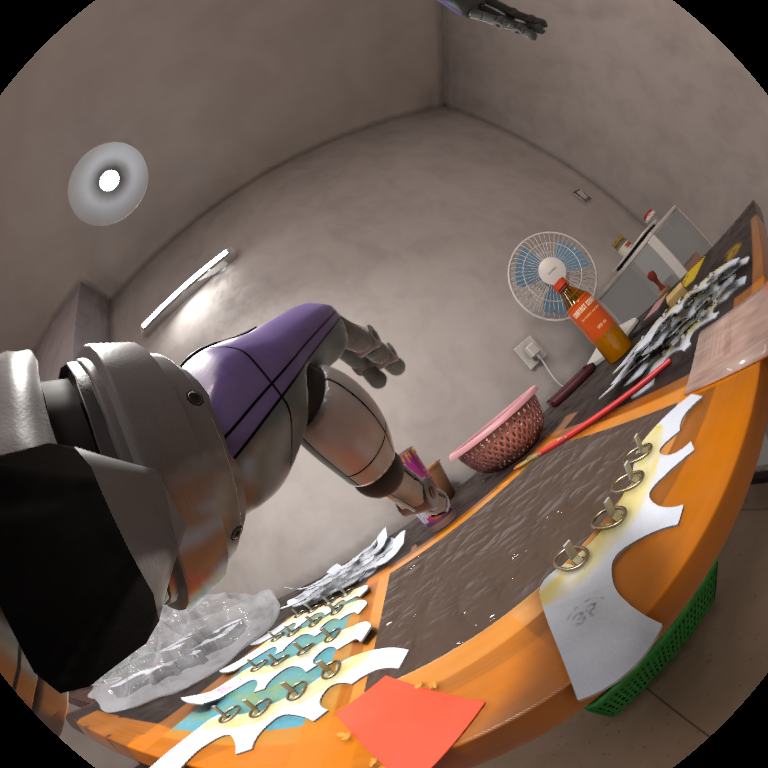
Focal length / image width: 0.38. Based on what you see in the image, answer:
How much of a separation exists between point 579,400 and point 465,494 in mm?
304

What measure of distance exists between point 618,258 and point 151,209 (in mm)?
2334

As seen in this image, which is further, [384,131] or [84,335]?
[384,131]

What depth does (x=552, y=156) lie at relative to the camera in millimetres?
1142

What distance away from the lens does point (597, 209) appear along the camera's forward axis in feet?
3.251

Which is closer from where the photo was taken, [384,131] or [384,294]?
[384,294]

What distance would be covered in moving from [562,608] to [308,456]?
0.783 metres

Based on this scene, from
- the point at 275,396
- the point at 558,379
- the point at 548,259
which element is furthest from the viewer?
the point at 558,379

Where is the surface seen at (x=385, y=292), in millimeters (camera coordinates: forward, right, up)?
(937, 5, 306)

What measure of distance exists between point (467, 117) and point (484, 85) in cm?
30.5

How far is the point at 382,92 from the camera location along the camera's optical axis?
1.170m

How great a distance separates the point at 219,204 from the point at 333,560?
1.840 metres

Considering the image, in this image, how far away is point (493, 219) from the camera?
1.000 meters

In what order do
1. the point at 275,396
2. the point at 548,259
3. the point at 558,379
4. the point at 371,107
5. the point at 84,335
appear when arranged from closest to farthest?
1. the point at 275,396
2. the point at 548,259
3. the point at 558,379
4. the point at 84,335
5. the point at 371,107

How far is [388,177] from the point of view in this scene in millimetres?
1144

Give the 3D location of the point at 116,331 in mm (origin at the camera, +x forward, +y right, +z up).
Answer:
(1101, -1482, 291)

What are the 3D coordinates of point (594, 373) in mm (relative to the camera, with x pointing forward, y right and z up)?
(578, 514, 26)

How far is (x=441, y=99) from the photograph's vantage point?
137.0 centimetres

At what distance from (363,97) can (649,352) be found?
1.992m

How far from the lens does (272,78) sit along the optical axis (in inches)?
31.49

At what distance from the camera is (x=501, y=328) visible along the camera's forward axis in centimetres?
85.5

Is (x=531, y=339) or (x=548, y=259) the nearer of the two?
(x=548, y=259)

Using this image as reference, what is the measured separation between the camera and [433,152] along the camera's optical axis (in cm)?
119.4
